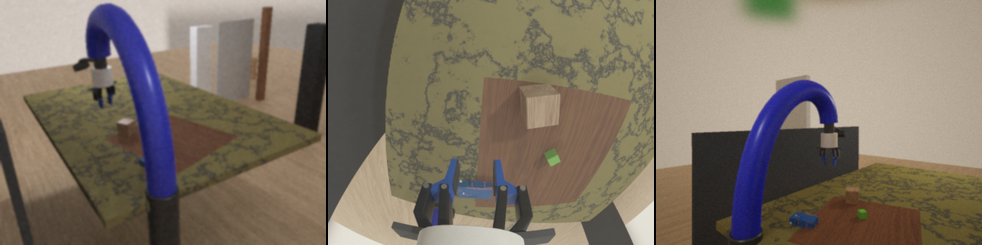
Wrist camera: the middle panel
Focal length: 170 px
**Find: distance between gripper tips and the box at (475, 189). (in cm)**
23.6cm

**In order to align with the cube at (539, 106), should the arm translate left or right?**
right

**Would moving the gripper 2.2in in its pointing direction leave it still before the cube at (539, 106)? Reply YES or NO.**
YES

